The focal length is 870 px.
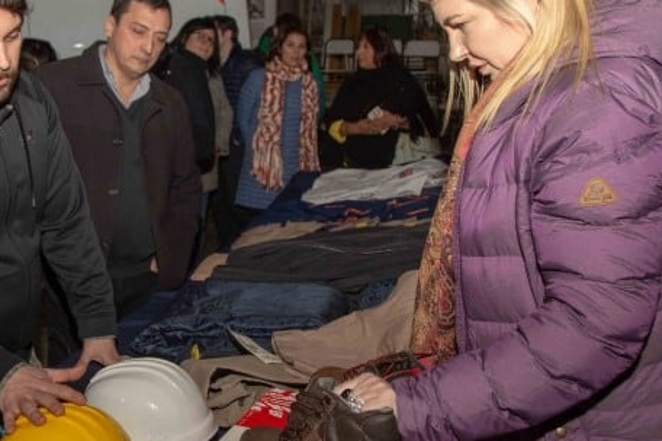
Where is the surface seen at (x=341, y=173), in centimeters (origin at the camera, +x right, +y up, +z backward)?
(6, 26, -482)

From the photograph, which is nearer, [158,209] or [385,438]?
[385,438]

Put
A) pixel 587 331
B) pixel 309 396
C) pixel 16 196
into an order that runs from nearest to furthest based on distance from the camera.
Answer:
pixel 587 331
pixel 309 396
pixel 16 196

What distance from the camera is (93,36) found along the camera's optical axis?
20.7ft

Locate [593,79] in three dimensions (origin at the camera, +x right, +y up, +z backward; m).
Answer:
(0.37, 0.20, -1.25)

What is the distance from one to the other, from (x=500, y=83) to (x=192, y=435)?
0.95 meters

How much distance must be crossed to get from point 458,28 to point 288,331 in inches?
45.4

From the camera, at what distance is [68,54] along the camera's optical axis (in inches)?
248

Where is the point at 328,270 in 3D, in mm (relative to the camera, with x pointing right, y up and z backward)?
(-8, -170, -2961)

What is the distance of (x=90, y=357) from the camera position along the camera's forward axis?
2.32m

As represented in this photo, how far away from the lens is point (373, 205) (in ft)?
13.3

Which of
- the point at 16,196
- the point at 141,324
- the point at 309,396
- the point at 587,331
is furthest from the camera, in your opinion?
the point at 141,324

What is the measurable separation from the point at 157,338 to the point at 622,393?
148 centimetres

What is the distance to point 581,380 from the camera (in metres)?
1.24

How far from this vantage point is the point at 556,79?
4.20 feet

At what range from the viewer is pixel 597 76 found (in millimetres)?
1249

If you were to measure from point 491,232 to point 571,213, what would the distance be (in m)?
0.15

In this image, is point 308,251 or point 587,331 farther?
point 308,251

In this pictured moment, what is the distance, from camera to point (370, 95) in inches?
242

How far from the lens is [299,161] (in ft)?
18.5

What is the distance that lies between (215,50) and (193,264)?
143 centimetres

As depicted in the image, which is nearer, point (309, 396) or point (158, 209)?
point (309, 396)

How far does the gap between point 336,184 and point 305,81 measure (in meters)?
1.33
